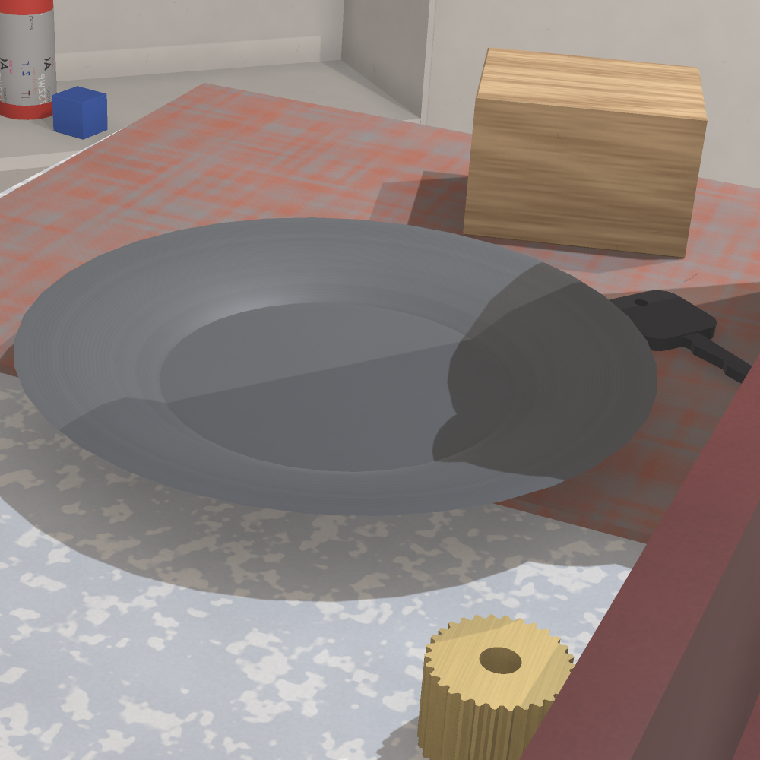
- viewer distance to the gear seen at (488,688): 27cm
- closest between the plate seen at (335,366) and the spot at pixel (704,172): The plate seen at (335,366)
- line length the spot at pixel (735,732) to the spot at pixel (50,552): 14cm
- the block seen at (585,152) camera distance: 46cm
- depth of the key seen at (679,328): 42cm
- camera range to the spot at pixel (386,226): 44cm
